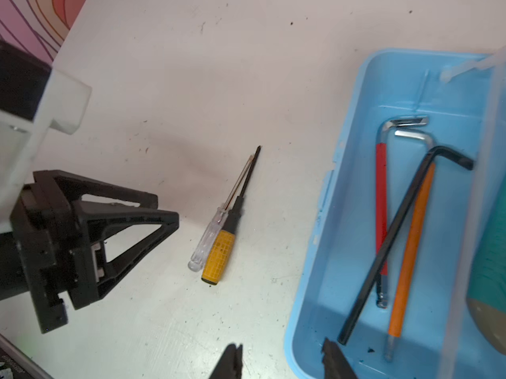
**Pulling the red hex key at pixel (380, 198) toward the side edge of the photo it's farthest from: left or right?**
Left.

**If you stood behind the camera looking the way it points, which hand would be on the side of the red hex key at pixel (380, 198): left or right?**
Right.

